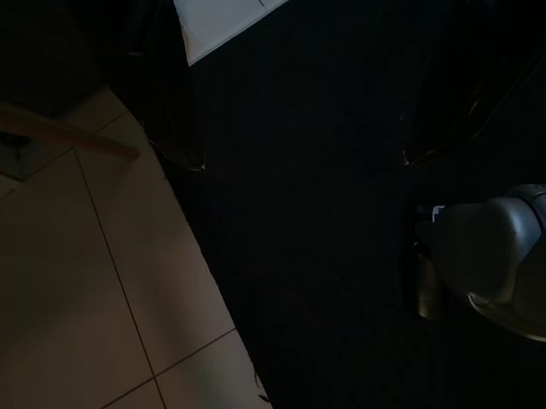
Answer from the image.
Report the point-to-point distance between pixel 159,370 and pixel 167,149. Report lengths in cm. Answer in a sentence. I get 70.0 centimetres.
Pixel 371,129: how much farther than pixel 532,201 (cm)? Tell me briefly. 39.4 centimetres farther.
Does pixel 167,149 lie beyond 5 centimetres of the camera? yes
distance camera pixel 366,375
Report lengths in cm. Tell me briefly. About 57.6 centimetres.
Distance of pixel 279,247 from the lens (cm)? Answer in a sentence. Pixel 279,247 sits about 63.4 centimetres away.
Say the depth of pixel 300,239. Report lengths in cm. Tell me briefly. Looks like 62.8 centimetres.
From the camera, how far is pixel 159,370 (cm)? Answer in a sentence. It's 66.7 centimetres away.
